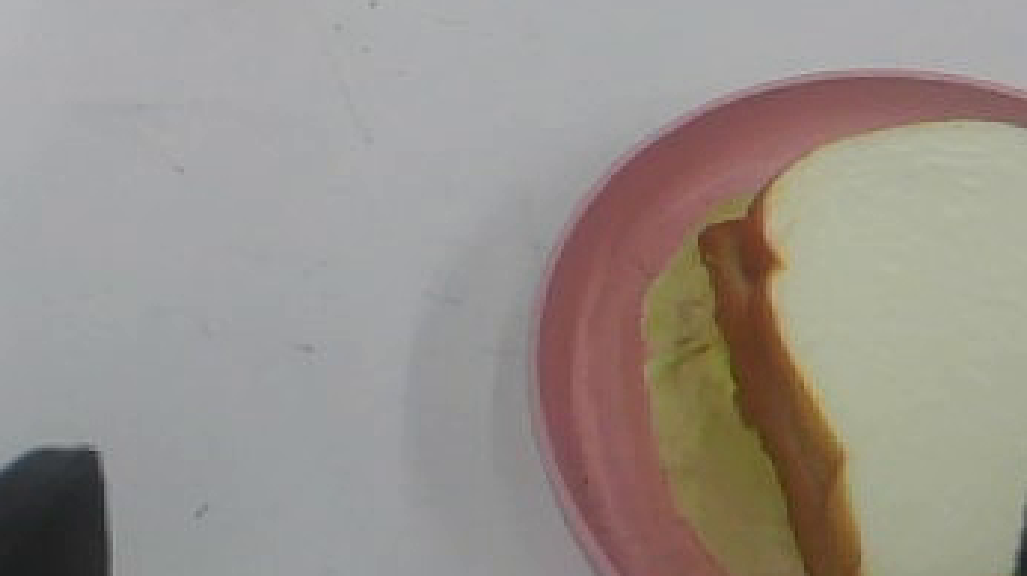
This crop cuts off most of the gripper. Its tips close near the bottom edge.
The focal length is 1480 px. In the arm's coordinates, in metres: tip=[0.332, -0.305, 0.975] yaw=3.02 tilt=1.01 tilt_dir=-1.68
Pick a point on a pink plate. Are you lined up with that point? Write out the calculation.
Pink plate: pixel (609, 405)
Going straight down, the gripper lands: below the image
Offset right in the image ≈ 0.016 m
Offset up in the image ≈ 0.140 m
Image right, in the arm's axes = (cos(yaw), sin(yaw)) = (cos(3.02), sin(3.02)) = (-0.993, 0.121)
Image up, in the arm's axes = (-sin(yaw), cos(yaw)) = (-0.121, -0.993)
Move = offset right × image right + offset up × image up = 0.016 × (-0.993, 0.121) + 0.140 × (-0.121, -0.993) = (-0.033, -0.137) m
Target = tip + move = (0.332, -0.305) + (-0.033, -0.137) = (0.299, -0.442) m
Distance to move = √((-0.033)² + (-0.137)²) = 0.141 m
Lined up (within 0.02 m)? 0.141 ≥ 0.02, so no
